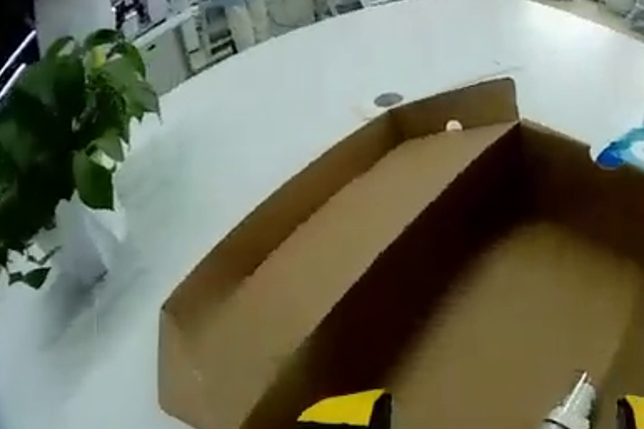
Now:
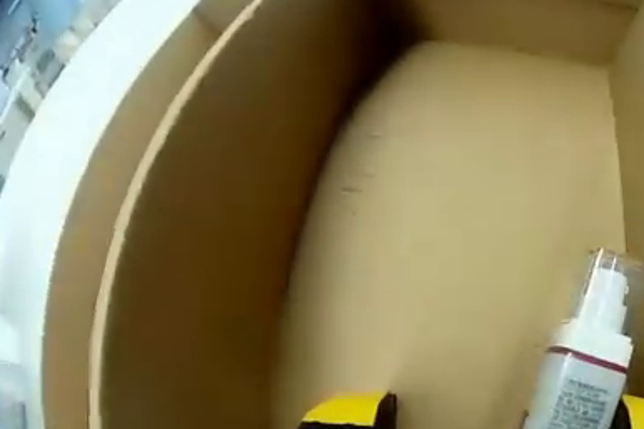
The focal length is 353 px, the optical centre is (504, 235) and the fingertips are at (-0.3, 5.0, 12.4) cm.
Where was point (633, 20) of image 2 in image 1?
out of view
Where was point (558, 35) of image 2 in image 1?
[619, 235]
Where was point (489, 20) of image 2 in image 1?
[580, 213]
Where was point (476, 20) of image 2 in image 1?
[571, 210]
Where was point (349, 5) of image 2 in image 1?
[496, 179]
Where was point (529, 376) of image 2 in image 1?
out of view
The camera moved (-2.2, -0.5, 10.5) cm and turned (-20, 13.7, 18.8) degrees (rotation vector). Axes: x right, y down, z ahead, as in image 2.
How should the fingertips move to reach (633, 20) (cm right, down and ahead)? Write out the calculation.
In image 1: out of view, so can't triangulate
Estimated depth: about 16.1 cm
Right of the camera: about 7.2 cm
Down from the camera: about -12.0 cm
From the fingertips = (right, down, depth) - fingertips = (7.2, -12.0, 16.1) - (-0.3, 5.0, 12.4) = (7.5, -17.0, 3.7) cm
Between the fingers? no
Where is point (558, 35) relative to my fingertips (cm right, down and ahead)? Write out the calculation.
In image 1: (619, 235)
Lens distortion: too large to triangulate
Estimated depth: about 18.3 cm
Right of the camera: about 3.2 cm
Down from the camera: about -11.8 cm
From the fingertips = (right, down, depth) - fingertips = (3.2, -11.8, 18.3) - (-0.3, 5.0, 12.4) = (3.5, -16.8, 5.9) cm
Between the fingers? no
